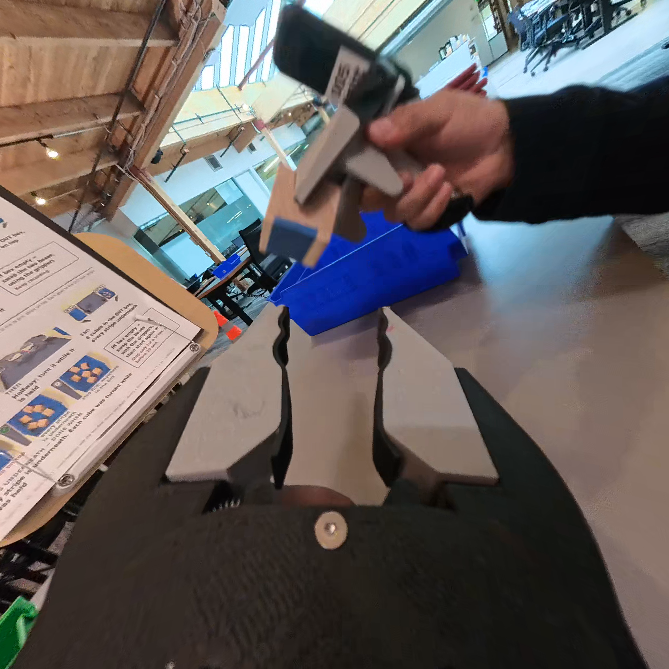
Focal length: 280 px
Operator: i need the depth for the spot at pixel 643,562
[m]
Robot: Estimated at 0.122 m.
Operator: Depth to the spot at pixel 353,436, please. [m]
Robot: Maybe 0.273 m.
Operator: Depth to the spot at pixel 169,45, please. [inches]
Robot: The camera is 147.8 in from the spot at pixel 169,45.
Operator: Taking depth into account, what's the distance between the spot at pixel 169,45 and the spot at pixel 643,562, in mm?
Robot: 5863 mm or so.
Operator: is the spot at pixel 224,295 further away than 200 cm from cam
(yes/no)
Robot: Yes
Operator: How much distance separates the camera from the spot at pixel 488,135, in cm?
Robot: Roughly 20.7 cm from the viewpoint.
